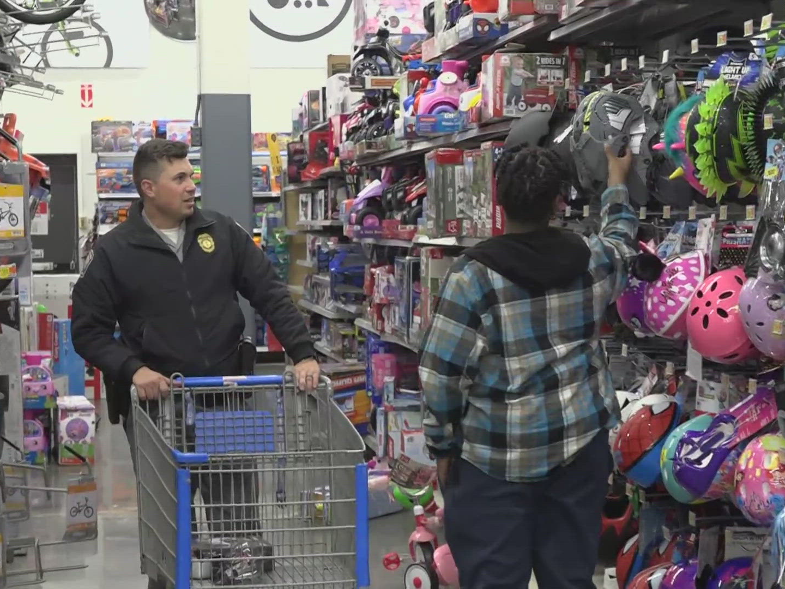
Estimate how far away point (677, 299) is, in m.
3.72
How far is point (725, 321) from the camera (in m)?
3.50
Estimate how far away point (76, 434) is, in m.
6.98
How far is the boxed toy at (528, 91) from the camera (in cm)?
476.2
